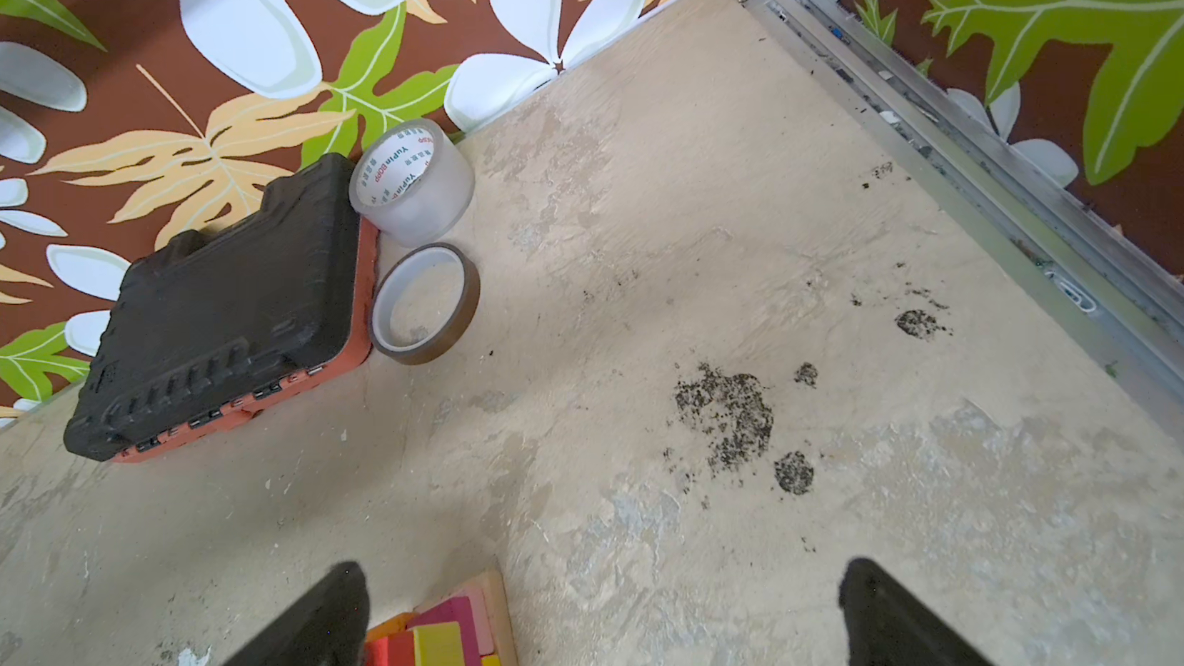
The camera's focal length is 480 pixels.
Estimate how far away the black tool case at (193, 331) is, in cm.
40.8
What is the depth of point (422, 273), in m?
0.40
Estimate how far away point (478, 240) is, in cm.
39.2
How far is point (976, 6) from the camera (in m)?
0.29
